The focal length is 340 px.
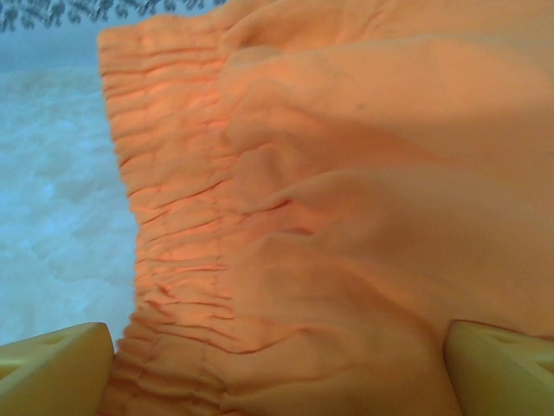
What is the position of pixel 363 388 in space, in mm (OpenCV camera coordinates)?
(23, 47, 90)

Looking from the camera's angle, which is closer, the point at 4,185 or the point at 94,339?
the point at 94,339

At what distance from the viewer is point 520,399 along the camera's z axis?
6.8cm

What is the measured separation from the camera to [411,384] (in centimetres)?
9.0

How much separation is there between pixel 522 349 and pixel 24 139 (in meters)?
0.40

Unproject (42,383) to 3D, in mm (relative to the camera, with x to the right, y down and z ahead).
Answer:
(-46, 34, 67)

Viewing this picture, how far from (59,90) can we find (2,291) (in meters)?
0.26

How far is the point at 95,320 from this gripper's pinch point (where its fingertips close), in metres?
0.15

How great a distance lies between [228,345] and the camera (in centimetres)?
10.4

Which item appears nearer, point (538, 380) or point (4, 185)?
point (538, 380)

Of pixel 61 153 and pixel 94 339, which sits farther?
pixel 61 153

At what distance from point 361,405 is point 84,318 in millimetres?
173

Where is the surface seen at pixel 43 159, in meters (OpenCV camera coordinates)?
(-0.208, -0.047, 0.300)

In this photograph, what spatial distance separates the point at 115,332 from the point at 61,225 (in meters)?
0.10

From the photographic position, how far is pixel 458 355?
87 millimetres

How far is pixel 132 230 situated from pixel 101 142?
119mm

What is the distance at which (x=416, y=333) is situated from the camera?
0.309ft

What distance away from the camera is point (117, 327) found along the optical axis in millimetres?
191

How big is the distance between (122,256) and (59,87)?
27.6 cm

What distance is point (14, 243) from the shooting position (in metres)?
0.24

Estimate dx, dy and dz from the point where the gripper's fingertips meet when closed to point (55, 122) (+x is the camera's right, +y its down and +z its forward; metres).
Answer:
(-0.221, -0.124, 0.242)

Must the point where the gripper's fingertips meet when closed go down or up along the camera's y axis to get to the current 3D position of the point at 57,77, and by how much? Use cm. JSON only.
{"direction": "up", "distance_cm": 19.4}

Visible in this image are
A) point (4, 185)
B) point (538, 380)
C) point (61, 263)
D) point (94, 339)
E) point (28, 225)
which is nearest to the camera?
point (538, 380)

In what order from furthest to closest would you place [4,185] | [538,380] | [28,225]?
[4,185]
[28,225]
[538,380]

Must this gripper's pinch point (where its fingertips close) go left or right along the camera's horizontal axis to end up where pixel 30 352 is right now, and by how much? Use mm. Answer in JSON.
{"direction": "left", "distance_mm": 53}

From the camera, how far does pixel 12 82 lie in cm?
40.4

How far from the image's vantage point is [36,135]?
325mm
